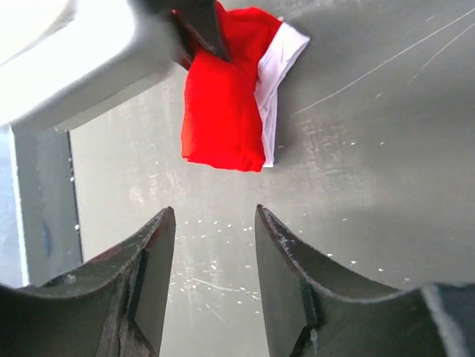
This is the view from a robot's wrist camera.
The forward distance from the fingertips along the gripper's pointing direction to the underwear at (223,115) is 0.07 m.
